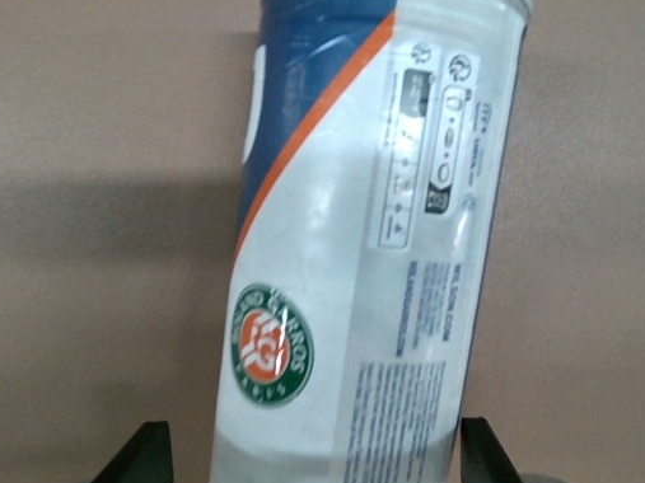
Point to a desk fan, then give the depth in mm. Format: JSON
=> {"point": null, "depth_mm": null}
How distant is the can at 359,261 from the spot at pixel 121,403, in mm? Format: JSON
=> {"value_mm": 129}
